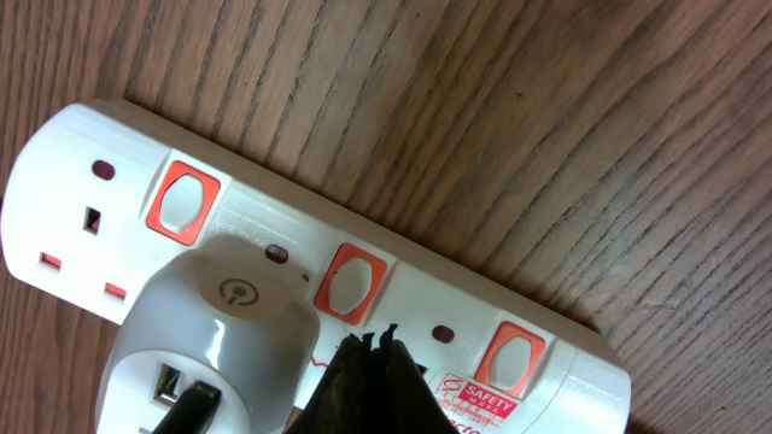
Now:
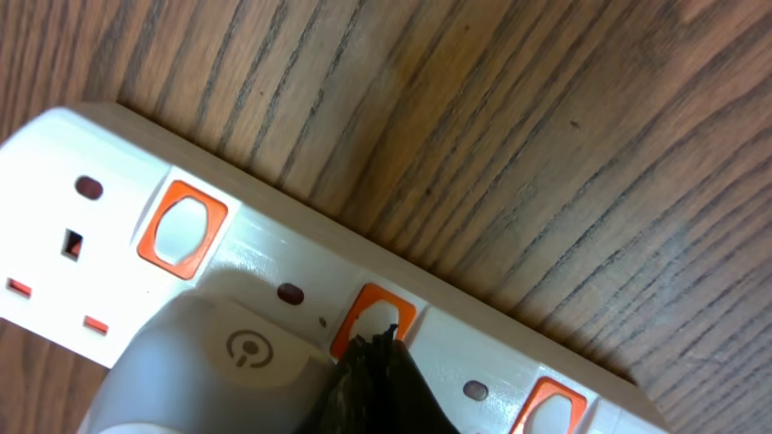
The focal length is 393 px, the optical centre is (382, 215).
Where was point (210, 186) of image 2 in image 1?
[205, 165]
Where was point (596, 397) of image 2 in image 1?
[553, 338]
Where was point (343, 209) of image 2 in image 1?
[323, 182]
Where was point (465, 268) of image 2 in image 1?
[434, 230]
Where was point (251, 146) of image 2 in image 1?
[240, 131]
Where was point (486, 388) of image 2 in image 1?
[453, 332]
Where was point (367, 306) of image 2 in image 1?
[343, 263]
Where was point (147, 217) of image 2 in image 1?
[153, 193]
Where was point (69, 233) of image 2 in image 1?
[89, 210]
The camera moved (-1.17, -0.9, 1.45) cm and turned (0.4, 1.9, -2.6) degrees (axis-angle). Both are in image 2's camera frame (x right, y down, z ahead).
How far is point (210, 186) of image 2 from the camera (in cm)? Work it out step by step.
In image 1: (205, 165)
Lens distortion: small
Corrected for the turn = (205, 165) rotated by (-0.4, -1.9, 2.6) degrees = (192, 159)
Disparity in y = 159 - 186 = -27 px
Pixels from centre = 159 - 215 = -56 px
Depth = (focal length * move down - pixels from centre * move ahead) / disparity = (393 * (-0.9) - (-56) * 1.45) / (-27) = (-353.7 - (-81.2)) / (-27) = -272.5 / (-27) = 10.1 cm
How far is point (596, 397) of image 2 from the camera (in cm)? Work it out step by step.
In image 1: (553, 338)
Lens distortion: small
Corrected for the turn = (553, 338) rotated by (-0.4, -1.9, 2.6) degrees = (532, 347)
Disparity in x = 532 - 596 = -64 px
Pixels from centre = 532 - 382 = 150 px
Depth = (focal length * move right - pixels from centre * move ahead) / disparity = (393 * (-1.17) - 150 * 1.45) / (-64) = (-459.81 - 217.5) / (-64) = -677.31 / (-64) = 10.6 cm
